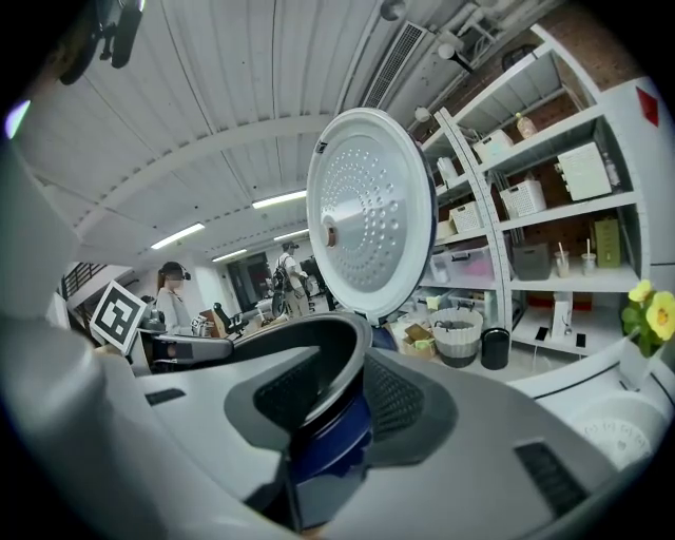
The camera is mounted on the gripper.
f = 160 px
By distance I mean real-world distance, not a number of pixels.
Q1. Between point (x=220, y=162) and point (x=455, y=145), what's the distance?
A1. 2.599 metres

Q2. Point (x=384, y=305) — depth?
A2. 0.176 metres

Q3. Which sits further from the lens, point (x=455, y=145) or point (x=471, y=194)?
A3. point (x=471, y=194)

